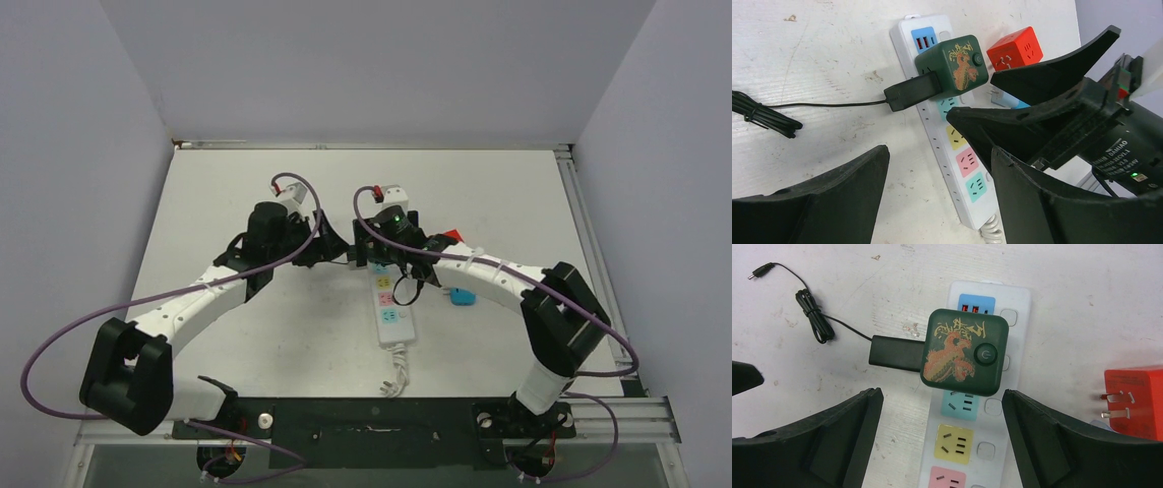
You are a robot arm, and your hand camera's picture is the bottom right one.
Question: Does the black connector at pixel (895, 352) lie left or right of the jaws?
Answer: Left

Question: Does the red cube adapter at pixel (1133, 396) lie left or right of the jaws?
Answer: Right

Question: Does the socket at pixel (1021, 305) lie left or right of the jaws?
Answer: Right

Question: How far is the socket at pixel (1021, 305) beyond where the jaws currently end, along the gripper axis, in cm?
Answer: Approximately 9.0 cm

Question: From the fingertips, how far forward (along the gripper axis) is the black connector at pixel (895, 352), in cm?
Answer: Approximately 4.0 cm

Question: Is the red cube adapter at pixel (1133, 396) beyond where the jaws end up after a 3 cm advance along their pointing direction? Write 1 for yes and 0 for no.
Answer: 0

